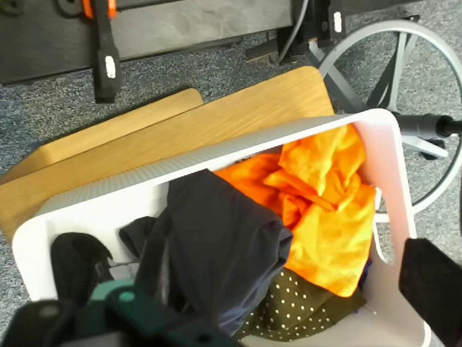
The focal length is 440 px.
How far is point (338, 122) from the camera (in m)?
0.43
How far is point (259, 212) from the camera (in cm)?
44.9
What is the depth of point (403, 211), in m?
0.47
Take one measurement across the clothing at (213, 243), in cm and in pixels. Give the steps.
True size ≈ 12.9 cm
Edge pixels: (175, 284), (254, 202)
Size in pixels = sqrt((254 - 175)^2 + (284 - 202)^2) = 114 px
